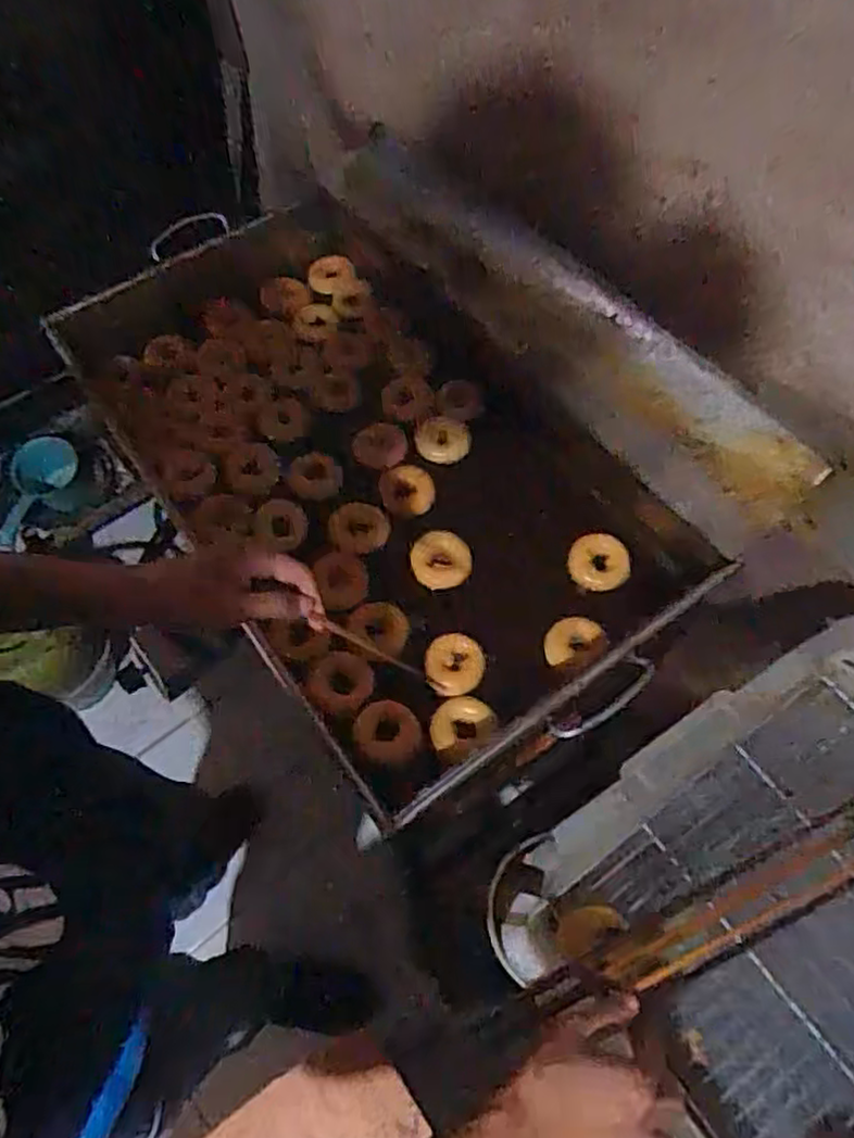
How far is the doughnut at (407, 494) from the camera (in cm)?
96.4
